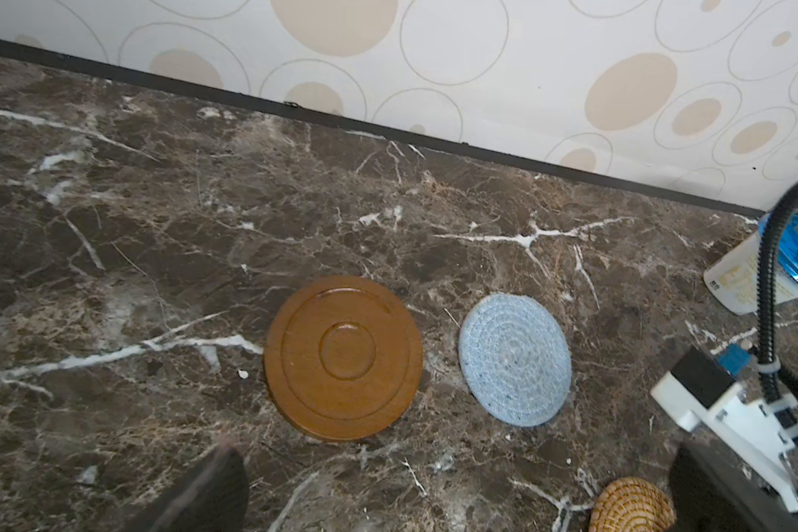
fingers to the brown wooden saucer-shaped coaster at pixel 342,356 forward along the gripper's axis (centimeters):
17.0
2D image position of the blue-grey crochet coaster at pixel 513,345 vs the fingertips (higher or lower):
higher
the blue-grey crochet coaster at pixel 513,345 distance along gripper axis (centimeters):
22.1
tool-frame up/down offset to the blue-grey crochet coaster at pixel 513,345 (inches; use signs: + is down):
6.4
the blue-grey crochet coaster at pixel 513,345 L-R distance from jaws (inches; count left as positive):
-1.8
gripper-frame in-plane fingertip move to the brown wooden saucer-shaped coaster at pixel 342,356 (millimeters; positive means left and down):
(81, 125)
